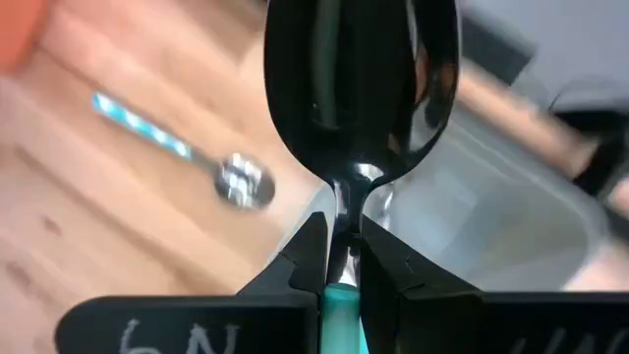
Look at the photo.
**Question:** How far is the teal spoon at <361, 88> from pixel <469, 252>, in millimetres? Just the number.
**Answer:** 207

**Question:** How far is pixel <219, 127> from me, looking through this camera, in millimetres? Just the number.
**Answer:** 267

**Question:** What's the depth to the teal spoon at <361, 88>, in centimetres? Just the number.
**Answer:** 8.5

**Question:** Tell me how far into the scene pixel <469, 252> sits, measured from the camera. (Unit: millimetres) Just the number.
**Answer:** 242

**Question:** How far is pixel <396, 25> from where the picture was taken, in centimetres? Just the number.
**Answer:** 8.1

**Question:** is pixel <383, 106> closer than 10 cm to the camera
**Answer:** yes

